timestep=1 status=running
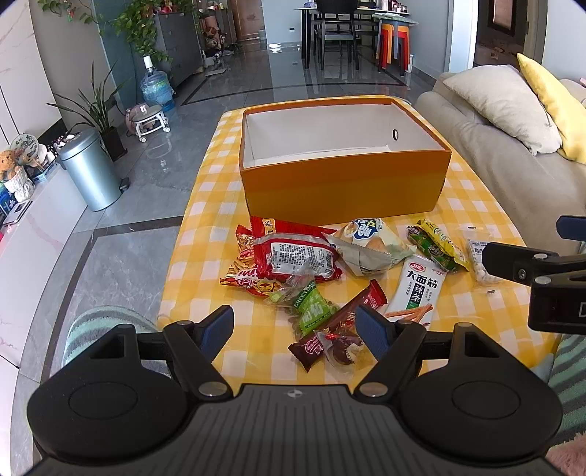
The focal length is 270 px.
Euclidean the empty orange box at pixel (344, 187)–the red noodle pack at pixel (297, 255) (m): 0.116
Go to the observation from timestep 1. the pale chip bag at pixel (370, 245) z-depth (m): 0.299
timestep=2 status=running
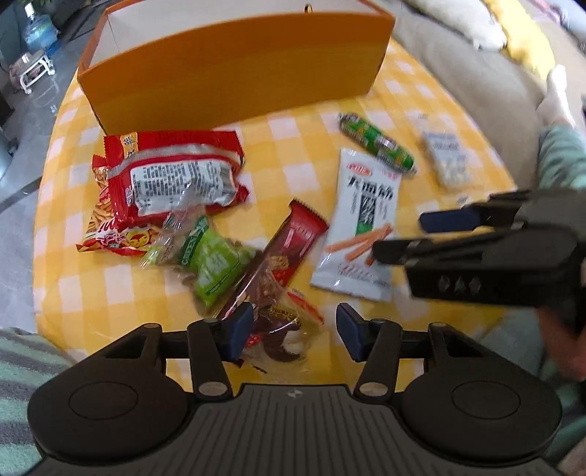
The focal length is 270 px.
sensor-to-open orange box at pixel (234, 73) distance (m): 0.201
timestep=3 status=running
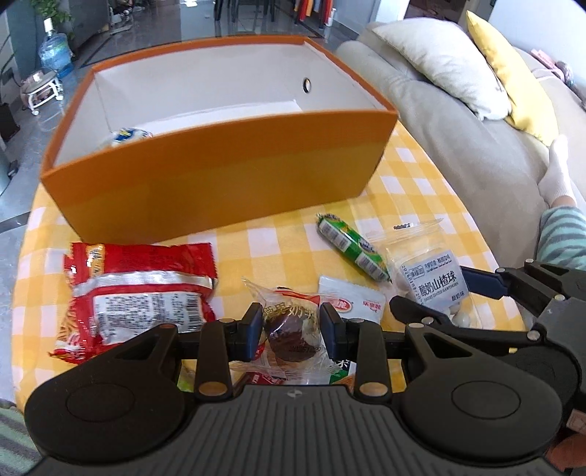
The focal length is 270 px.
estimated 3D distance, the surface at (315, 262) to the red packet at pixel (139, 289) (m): 0.154
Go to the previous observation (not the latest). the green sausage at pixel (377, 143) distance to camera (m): 0.244
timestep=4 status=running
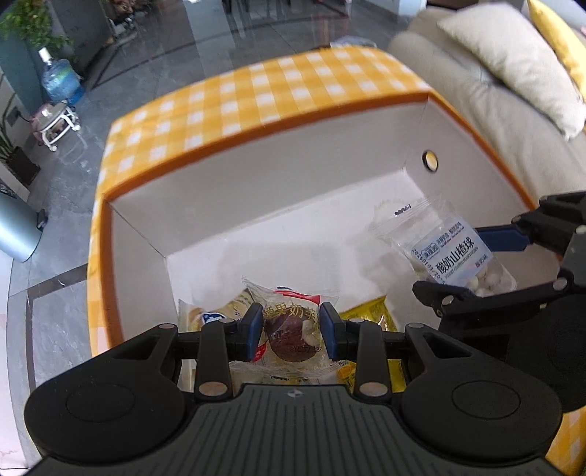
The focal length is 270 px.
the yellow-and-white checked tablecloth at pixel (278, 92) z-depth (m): 0.385
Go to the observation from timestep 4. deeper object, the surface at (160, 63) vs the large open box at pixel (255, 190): surface at (160, 63)
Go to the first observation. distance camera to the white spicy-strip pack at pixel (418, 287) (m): 0.315
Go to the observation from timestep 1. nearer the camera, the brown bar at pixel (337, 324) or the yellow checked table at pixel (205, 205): brown bar
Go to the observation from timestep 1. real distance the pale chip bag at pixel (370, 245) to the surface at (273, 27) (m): 4.939
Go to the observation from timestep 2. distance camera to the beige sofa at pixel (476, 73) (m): 0.407
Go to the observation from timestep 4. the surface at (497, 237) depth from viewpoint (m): 0.147
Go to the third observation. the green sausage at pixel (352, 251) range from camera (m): 0.244
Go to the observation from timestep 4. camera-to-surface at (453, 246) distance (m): 0.158
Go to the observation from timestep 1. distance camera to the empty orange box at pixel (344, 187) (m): 0.356
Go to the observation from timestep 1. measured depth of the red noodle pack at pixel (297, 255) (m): 0.316
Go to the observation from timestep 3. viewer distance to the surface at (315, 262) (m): 0.252
